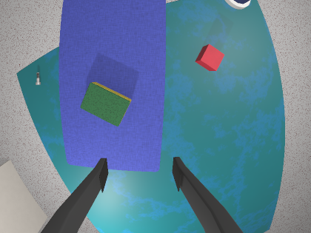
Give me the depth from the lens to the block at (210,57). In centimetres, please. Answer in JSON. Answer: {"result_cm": 34.6}
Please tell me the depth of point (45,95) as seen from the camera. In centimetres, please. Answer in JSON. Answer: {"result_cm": 39.0}
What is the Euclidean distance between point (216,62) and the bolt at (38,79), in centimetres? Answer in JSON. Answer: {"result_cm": 47.0}
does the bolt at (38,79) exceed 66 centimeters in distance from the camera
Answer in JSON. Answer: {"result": false}
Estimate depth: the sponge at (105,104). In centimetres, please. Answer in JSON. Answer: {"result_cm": 36.7}
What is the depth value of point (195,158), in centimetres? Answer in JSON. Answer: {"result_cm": 45.8}
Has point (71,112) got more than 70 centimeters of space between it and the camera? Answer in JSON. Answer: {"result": false}
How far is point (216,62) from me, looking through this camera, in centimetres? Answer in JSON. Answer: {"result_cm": 34.9}
